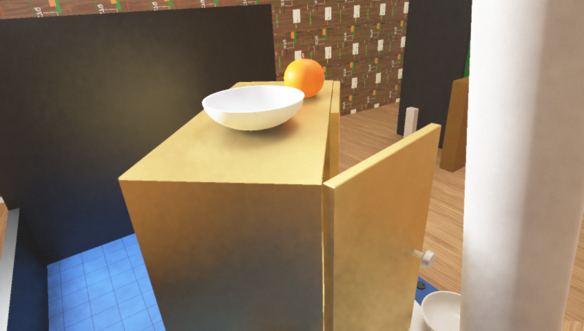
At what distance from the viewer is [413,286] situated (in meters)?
0.555

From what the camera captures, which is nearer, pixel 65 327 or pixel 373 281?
pixel 373 281

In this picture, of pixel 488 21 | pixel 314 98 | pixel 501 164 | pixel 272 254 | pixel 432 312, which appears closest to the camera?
pixel 488 21

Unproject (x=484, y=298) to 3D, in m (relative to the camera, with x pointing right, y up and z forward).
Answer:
(0.161, -0.111, 0.281)

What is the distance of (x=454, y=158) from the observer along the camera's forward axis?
2.392m

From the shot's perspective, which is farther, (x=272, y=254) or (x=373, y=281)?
(x=373, y=281)

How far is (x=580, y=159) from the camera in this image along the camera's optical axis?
0.217 m

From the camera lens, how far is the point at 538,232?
23.7 centimetres

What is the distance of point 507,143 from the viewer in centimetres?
22.5

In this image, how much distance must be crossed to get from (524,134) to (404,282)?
36.3 cm

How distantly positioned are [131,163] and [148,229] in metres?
0.546

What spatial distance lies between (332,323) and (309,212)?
0.498 feet

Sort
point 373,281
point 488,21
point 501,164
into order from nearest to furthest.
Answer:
point 488,21 < point 501,164 < point 373,281

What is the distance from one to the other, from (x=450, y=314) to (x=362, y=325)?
0.915ft

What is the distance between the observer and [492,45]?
214 mm

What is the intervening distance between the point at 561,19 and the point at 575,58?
2.4 centimetres

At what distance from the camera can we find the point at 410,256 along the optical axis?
0.504 meters

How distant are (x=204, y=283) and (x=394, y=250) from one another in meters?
0.249

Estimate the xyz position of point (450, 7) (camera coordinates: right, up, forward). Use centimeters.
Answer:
(114.7, 113.7, 242.7)

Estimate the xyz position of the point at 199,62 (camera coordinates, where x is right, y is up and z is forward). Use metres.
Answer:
(-0.236, 0.263, 0.858)

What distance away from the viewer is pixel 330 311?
38.4cm

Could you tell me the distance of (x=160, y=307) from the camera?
422 mm

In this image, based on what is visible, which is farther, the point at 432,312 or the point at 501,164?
the point at 432,312
